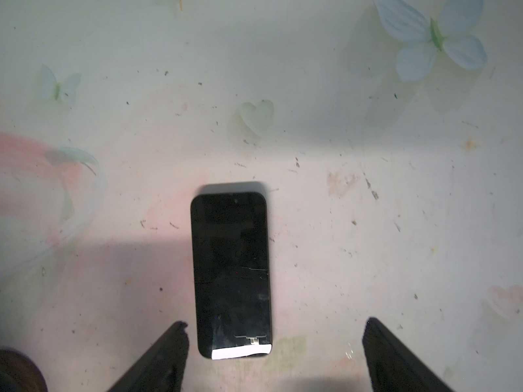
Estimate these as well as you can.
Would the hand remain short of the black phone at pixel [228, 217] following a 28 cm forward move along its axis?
no
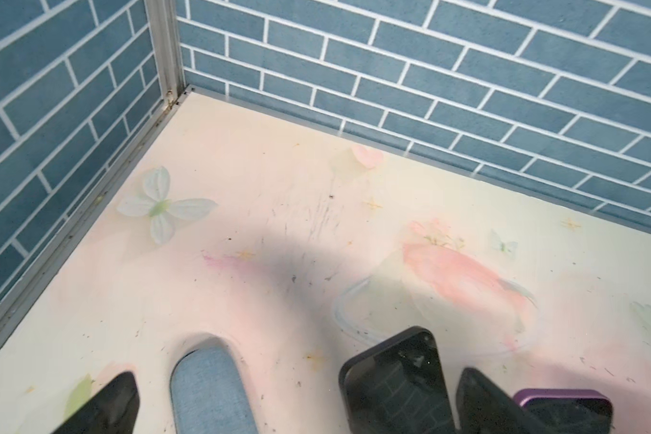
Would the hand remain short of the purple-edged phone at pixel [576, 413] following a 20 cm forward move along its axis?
no
